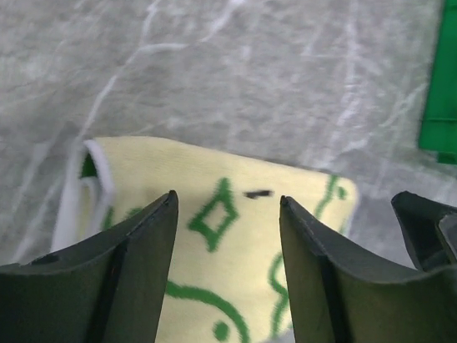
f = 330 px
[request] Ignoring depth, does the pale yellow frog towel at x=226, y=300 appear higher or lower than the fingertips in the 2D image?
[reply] lower
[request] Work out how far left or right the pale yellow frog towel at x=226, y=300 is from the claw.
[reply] 3 mm left
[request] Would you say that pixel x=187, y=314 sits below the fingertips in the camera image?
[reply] yes
